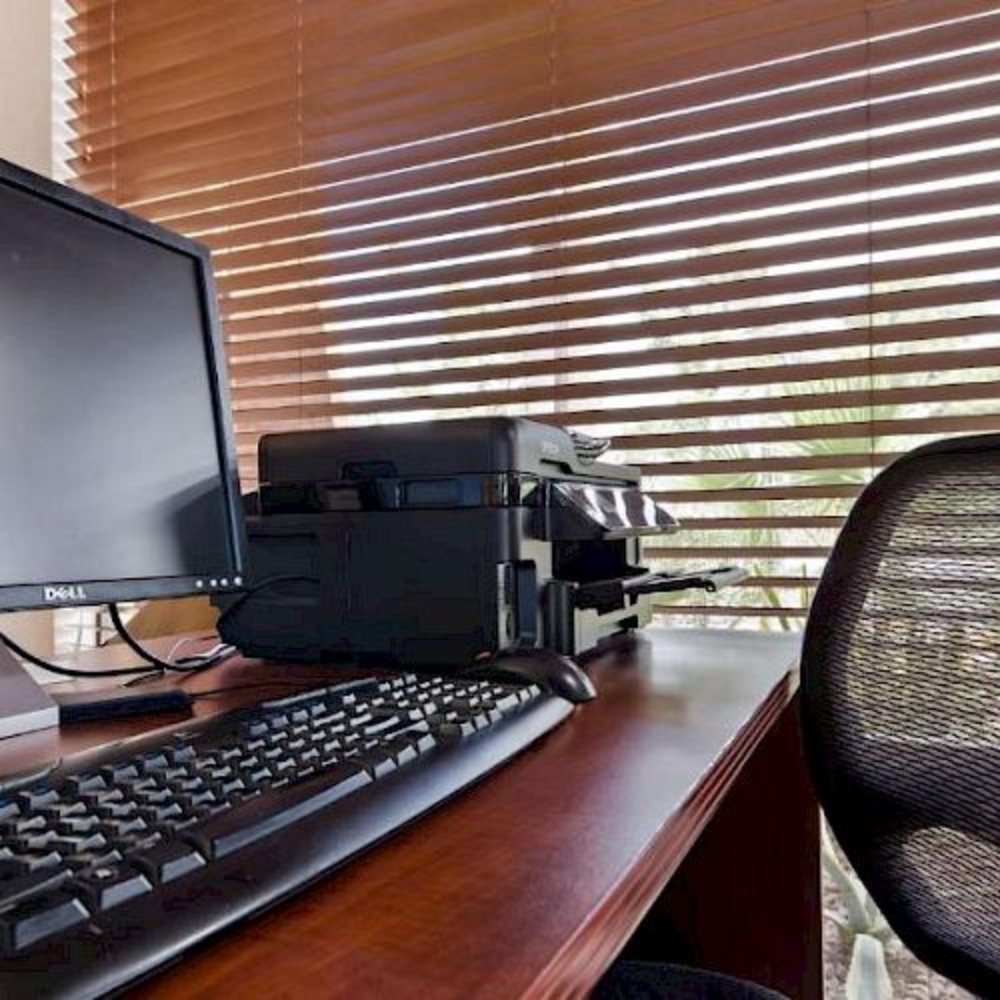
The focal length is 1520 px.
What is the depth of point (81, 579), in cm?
117.1
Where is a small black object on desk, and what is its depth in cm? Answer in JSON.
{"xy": [541, 673], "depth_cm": 121.0}
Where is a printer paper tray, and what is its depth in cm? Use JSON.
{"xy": [655, 585], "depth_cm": 141.2}
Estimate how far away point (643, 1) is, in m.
1.861
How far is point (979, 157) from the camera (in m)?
1.667
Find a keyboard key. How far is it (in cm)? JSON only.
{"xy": [275, 811], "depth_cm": 88.7}
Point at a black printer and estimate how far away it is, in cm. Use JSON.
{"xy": [443, 547], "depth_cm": 138.3}
